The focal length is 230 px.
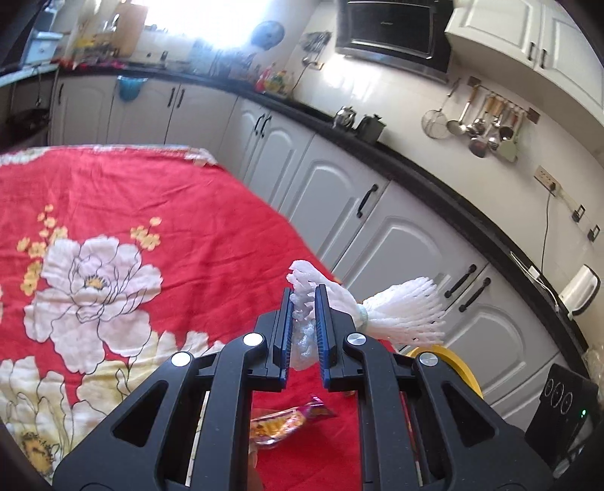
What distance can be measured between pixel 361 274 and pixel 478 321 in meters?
0.434

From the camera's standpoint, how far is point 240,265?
0.293 meters

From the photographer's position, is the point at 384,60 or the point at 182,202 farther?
the point at 384,60

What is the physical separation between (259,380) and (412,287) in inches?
5.63

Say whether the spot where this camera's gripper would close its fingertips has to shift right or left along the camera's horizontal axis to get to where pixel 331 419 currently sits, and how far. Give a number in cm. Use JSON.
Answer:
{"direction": "right", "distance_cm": 2.9}

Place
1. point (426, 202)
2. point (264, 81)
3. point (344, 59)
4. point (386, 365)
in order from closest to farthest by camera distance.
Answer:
1. point (386, 365)
2. point (426, 202)
3. point (344, 59)
4. point (264, 81)

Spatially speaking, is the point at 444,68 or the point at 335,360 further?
the point at 444,68

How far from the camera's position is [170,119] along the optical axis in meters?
1.139

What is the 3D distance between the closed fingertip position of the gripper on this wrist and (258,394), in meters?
0.117

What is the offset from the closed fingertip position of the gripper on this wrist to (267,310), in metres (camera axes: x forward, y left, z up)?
(0.126, 0.039, -0.045)

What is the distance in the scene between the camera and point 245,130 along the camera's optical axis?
1.268m

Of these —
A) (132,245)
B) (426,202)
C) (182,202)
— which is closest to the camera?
(132,245)

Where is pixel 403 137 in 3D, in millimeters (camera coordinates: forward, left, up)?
(1146, -580, 588)

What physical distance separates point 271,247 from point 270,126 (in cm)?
97.8

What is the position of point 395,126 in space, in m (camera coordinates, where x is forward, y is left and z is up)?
(1.166, -0.548, 0.666)

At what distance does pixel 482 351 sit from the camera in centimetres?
47.1

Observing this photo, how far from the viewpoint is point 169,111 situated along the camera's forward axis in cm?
110.1

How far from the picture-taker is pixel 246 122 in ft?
4.128

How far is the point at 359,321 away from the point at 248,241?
0.230m

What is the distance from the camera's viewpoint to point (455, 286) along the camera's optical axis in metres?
0.533

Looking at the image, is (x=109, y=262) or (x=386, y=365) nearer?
(x=386, y=365)

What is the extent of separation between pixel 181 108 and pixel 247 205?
1.244 metres

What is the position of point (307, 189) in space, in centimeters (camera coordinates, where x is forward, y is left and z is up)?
(94.4, -2.5, 21.3)

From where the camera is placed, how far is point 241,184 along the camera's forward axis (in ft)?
1.523

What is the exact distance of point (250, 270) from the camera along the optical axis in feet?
0.960

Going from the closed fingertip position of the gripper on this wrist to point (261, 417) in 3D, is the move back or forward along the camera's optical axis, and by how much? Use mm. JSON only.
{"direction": "forward", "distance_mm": 22}

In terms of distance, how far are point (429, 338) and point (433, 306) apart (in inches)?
1.08
